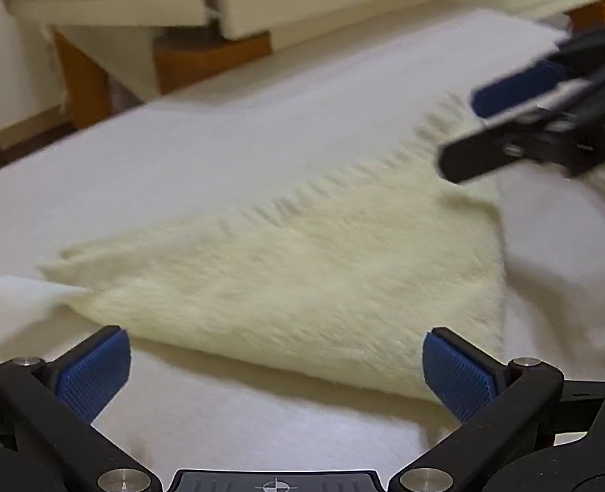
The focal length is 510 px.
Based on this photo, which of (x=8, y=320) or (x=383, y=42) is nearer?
(x=8, y=320)

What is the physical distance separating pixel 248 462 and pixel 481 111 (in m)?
0.21

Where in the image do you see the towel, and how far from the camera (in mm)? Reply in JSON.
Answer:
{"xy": [307, 277], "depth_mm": 201}

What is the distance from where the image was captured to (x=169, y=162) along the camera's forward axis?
0.31 meters

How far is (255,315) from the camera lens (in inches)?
7.43

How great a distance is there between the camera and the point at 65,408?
0.08m

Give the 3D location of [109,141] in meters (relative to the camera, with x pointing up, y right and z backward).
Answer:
(0.071, -0.133, -0.333)

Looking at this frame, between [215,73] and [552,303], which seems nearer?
[552,303]

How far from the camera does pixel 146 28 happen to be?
42.0 centimetres

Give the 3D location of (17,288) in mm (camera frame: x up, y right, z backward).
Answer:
(-23, -137, -221)

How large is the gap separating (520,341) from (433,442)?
2.15 inches

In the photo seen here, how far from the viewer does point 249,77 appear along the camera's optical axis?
1.274ft

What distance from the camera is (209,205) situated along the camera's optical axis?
0.883 ft

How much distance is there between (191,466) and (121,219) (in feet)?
0.49

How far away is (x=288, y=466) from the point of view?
15.8cm

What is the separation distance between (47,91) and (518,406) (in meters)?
1.93

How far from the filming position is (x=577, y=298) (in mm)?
196
